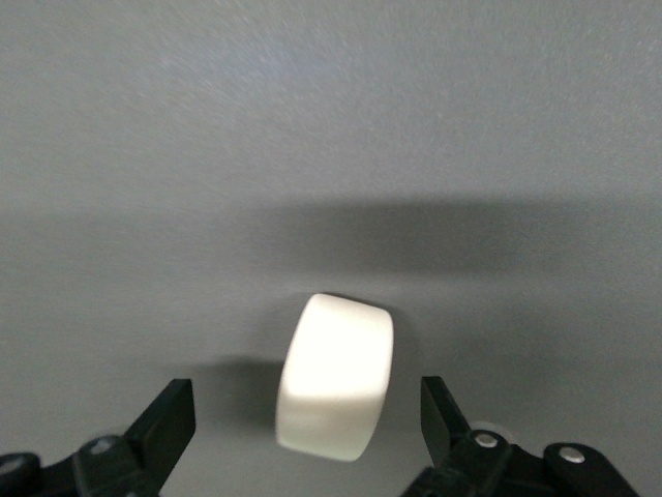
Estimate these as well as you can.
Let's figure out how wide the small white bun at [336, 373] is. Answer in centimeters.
3.8 centimeters
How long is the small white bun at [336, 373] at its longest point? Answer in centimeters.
5.9 centimeters
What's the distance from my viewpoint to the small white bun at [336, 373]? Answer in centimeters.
14.4 centimeters
